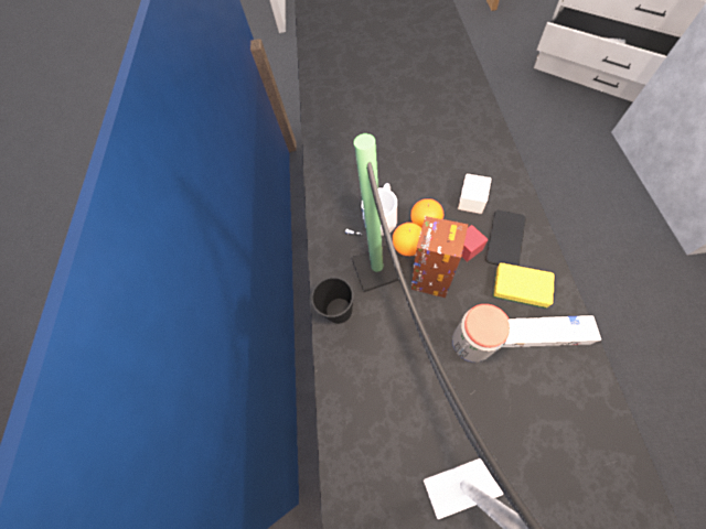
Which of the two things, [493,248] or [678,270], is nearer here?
[493,248]

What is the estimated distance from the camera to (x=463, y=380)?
0.67m

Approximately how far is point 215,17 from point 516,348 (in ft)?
4.18

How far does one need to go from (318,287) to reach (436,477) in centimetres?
40.6

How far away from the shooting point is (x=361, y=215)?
0.87 metres

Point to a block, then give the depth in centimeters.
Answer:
(474, 193), 80.4 centimeters

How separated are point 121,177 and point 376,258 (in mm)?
470

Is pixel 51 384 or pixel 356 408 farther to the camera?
pixel 356 408

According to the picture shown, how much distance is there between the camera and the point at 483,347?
1.908 feet

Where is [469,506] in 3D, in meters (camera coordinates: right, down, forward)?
(0.196, 0.408, 0.573)

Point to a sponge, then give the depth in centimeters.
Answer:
(524,285), 71.2 centimeters

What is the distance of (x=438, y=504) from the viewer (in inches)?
22.78

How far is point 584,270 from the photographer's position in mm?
1472

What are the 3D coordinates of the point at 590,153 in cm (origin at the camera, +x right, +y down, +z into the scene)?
(121.0, -56.4, 173.3)

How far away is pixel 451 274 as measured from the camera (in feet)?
2.10

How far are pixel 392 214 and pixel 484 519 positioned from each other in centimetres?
59.7

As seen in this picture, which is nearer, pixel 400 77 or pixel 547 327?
pixel 547 327

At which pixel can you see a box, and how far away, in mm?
[552,332], 658 mm

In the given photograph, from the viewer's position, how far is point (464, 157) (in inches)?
36.03

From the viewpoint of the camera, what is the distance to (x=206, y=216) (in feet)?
2.67
